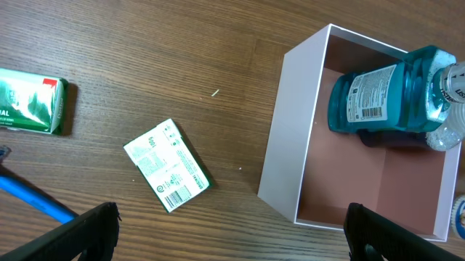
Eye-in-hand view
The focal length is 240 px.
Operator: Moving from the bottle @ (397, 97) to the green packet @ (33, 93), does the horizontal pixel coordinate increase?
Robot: No.
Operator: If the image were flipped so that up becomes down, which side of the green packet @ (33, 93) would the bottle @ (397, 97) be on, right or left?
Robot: Right.
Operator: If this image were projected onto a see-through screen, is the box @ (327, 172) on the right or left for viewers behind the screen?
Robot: Left.
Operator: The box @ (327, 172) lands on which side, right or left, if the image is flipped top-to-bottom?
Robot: Right.
